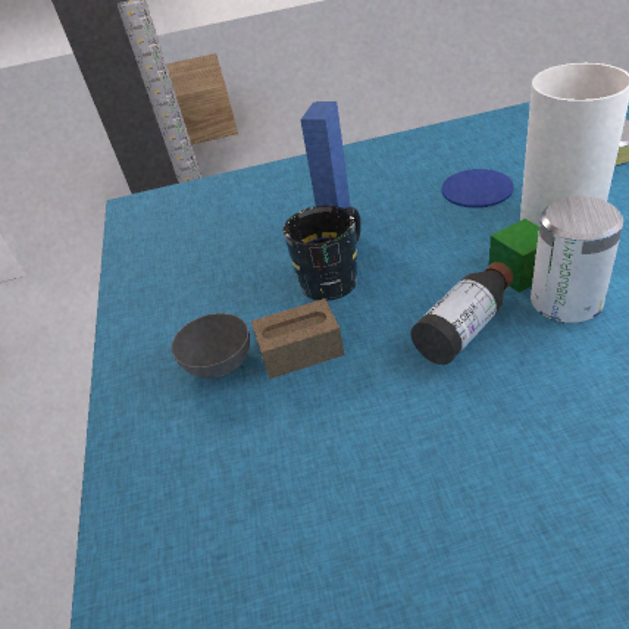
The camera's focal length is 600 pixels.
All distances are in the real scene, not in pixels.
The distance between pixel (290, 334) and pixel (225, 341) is 9.3 cm.
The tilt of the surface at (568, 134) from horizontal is 90°.
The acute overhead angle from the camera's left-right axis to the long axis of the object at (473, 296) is 47°.
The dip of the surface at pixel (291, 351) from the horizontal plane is 89°.
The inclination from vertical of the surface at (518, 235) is 90°.
